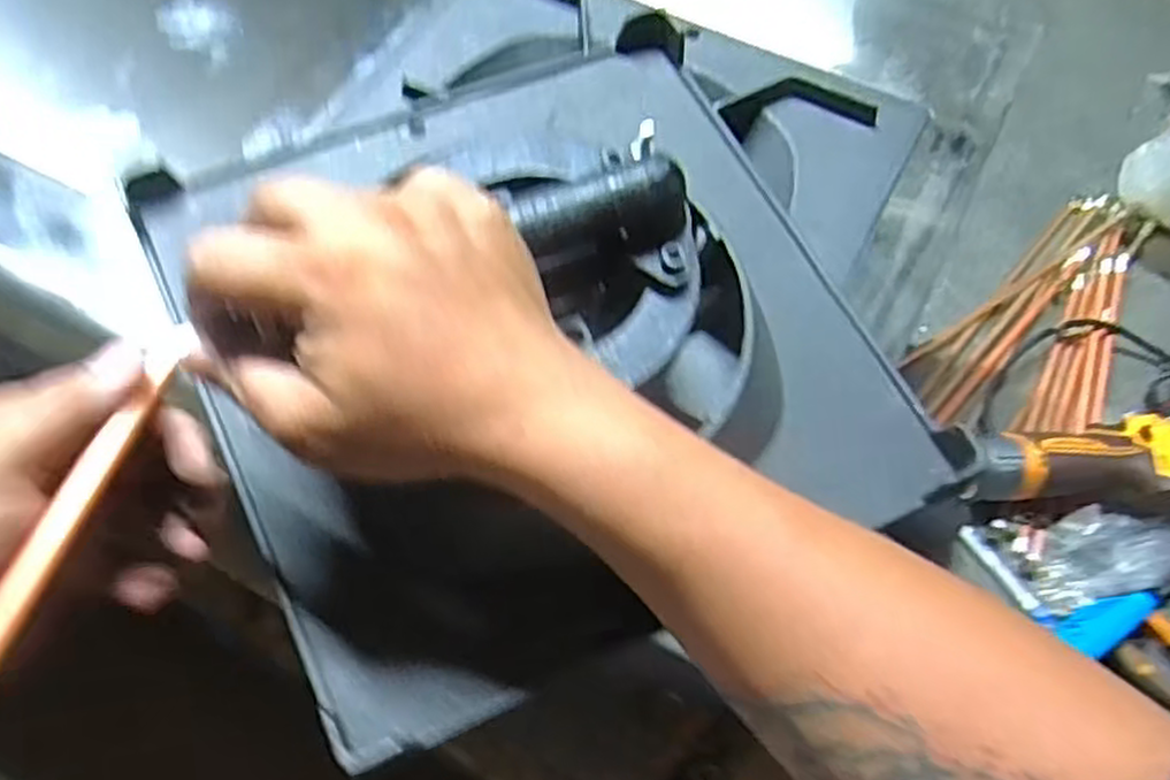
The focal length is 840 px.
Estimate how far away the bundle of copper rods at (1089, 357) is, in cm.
78.5
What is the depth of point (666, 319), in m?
0.310
